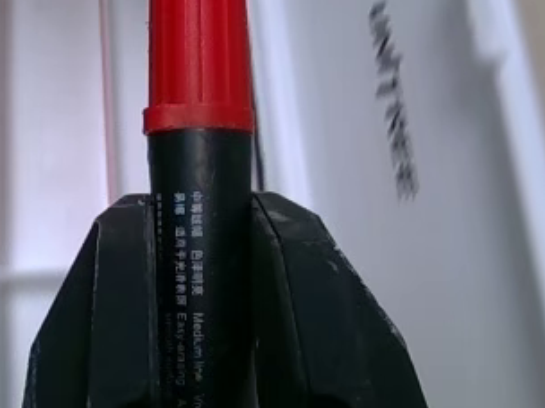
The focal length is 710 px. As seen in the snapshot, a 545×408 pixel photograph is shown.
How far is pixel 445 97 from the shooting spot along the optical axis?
0.17m

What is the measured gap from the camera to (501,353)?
0.15 m

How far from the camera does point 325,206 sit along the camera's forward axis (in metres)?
0.21

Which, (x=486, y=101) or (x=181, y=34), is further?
(x=486, y=101)

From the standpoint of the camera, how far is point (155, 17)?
0.11 meters

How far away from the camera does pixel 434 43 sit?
0.17 meters

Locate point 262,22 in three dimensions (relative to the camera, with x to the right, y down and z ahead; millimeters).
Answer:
(-4, -60, 235)

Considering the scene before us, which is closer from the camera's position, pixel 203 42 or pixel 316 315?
pixel 316 315

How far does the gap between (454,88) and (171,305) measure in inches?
3.66

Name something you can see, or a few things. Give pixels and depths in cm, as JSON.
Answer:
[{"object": "marker", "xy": [199, 110], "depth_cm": 10.8}]

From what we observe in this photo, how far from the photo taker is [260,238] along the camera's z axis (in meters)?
0.10

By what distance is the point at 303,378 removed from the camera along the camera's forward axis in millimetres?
82

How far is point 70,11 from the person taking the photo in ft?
0.75

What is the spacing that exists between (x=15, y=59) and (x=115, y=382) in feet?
0.56

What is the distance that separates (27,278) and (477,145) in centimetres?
12.7

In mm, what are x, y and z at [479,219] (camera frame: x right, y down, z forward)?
(43, 3, 160)

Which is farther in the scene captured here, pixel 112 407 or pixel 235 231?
pixel 235 231

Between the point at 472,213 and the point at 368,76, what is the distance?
5.3 centimetres
